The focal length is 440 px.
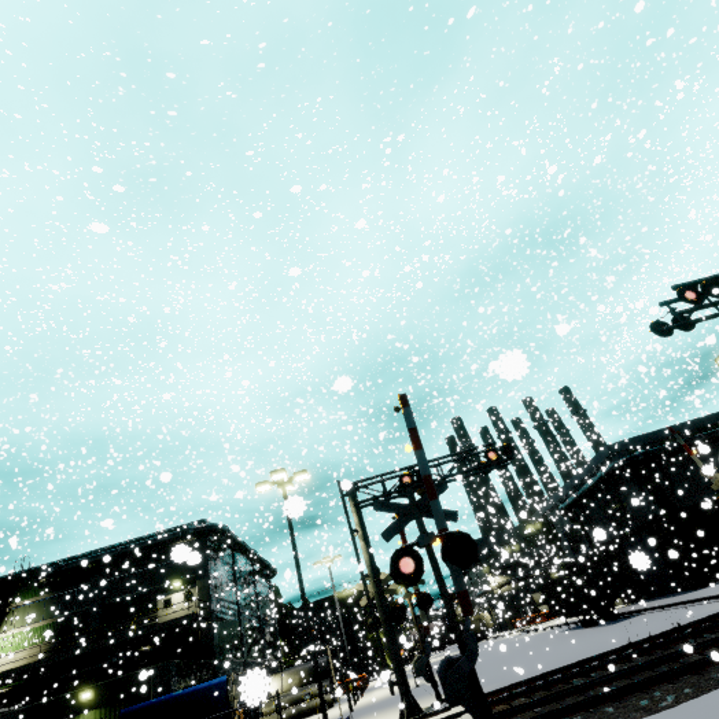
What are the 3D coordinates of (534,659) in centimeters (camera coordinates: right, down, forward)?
(960, 1660, 2413)

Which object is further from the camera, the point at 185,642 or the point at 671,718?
the point at 185,642

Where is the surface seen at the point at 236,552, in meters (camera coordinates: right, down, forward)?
(-11.33, 18.01, 40.38)

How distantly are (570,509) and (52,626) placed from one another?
4435 cm

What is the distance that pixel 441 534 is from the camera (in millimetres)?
9728

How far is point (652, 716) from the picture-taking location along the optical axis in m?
8.45

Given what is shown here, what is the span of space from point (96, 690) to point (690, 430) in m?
44.3

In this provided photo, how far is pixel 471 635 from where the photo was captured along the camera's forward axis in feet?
27.7

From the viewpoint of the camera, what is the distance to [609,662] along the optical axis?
1369 centimetres

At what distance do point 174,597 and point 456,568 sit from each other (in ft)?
104

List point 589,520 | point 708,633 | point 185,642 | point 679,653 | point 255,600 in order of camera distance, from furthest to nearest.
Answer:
point 255,600, point 589,520, point 185,642, point 708,633, point 679,653

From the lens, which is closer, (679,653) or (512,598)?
(679,653)

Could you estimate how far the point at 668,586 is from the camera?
33.9 m

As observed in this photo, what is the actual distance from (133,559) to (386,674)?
37974 millimetres

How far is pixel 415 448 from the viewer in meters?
11.0

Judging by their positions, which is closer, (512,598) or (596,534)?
(596,534)

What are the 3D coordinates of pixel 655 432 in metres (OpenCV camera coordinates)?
(23.72, 6.09, 35.35)

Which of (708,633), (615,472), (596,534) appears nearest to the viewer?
(596,534)

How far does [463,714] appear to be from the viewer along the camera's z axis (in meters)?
13.1

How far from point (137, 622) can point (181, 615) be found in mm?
3250

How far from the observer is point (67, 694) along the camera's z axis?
23.2m

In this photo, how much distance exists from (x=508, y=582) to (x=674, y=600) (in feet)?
182

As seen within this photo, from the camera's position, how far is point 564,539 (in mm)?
48154
